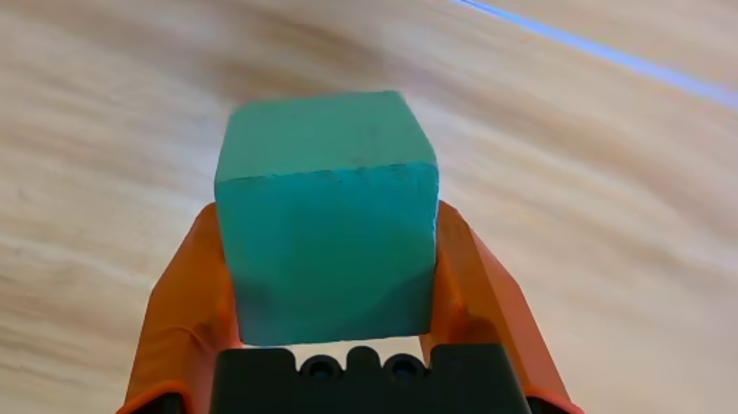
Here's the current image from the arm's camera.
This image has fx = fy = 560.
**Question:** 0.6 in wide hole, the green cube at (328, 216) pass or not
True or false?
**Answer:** False.

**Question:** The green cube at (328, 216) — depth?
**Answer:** 100 mm.

